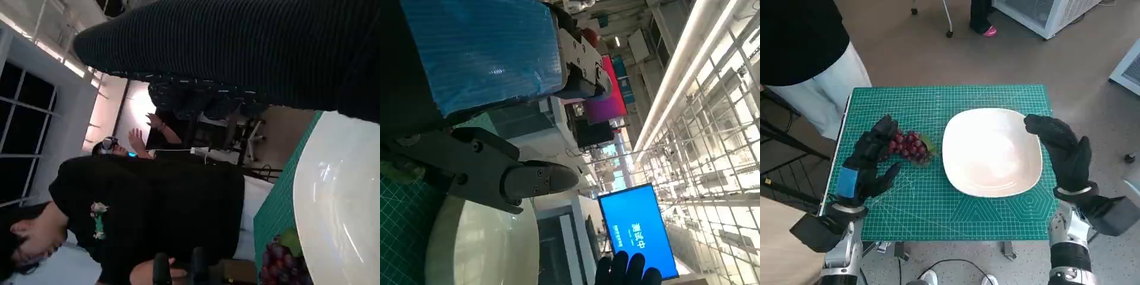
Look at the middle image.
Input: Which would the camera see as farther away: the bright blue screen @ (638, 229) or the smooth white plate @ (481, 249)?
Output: bright blue screen
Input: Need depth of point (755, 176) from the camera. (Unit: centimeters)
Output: 346
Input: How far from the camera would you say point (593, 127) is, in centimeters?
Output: 244
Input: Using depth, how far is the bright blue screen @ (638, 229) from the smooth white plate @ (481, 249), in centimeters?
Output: 127
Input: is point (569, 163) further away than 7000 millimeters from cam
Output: no
